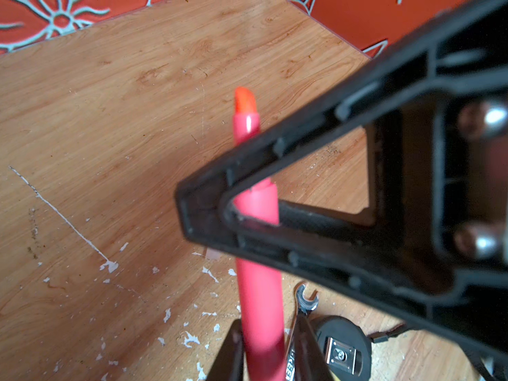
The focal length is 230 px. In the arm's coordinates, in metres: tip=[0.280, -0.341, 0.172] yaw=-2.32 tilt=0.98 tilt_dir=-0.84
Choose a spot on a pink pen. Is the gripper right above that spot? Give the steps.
Pink pen: at (267, 373)
Spot straight below the gripper: (263, 331)
Offset right in the picture ≈ 0.001 m
Offset up in the picture ≈ -0.013 m
Picture right, in the arm's axes = (cos(yaw), sin(yaw)) = (cos(-2.32), sin(-2.32)) = (-0.681, -0.732)
Picture up, in the arm's axes = (-sin(yaw), cos(yaw)) = (0.732, -0.681)
Move = offset right × picture right + offset up × picture up = 0.001 × (-0.681, -0.732) + (-0.013) × (0.732, -0.681) = (-0.010, 0.008) m
Target = tip + move = (0.280, -0.341) + (-0.010, 0.008) = (0.270, -0.333) m
Length of the move = √((-0.010)² + 0.008²) = 0.013 m
Lined up (within 0.02 m)? 0.013 < 0.02, so yes
